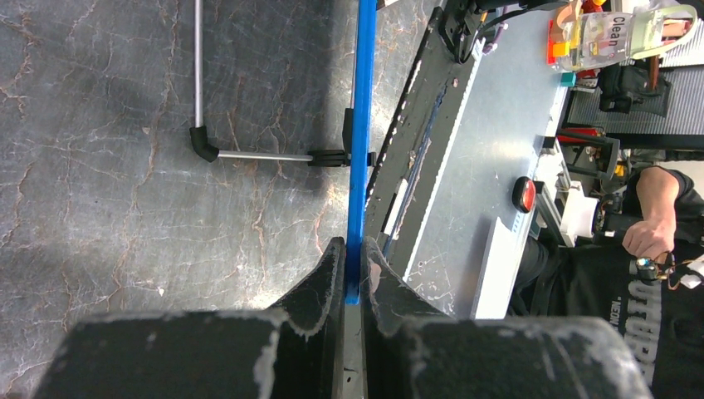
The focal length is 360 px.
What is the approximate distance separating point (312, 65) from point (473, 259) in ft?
1.479

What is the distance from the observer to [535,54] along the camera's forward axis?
70.8 cm

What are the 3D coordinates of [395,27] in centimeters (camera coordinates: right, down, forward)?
(4.0, -18.4, 38.1)

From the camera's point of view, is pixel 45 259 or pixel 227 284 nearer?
pixel 45 259

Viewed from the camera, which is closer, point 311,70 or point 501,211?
point 311,70

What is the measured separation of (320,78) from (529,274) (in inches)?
32.33

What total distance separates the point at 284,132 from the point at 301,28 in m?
0.086

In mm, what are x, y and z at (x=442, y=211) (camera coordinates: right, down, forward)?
(122, 15, 513)

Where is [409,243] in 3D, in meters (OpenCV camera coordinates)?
(0.066, 0.055, 0.457)

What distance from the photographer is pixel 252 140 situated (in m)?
0.273

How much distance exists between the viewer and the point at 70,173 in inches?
7.66

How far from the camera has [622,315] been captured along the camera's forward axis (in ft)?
2.842

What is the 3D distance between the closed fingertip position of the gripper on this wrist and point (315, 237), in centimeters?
19.3

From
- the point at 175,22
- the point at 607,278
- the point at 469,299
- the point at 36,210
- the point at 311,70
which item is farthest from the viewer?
the point at 607,278

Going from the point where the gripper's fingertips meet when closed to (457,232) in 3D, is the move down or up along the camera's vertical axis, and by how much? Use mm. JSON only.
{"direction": "down", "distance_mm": 30}

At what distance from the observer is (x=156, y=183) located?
22.8 cm

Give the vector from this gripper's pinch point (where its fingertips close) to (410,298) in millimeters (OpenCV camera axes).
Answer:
(15, 5, -63)

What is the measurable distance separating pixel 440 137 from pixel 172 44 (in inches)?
13.47

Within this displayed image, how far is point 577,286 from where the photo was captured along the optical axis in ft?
3.098

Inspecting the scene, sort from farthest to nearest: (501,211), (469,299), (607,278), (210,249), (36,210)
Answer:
(607,278), (501,211), (469,299), (210,249), (36,210)

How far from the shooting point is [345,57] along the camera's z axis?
0.332 m

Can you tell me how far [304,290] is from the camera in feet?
0.305

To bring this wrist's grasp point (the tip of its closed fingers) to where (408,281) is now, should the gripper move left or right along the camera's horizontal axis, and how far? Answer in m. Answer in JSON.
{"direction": "right", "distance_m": 0.068}

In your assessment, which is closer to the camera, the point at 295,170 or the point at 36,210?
the point at 36,210

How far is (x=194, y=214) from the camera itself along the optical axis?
24.9 cm

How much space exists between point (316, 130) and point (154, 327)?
29.4 centimetres

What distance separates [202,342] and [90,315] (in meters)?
0.235
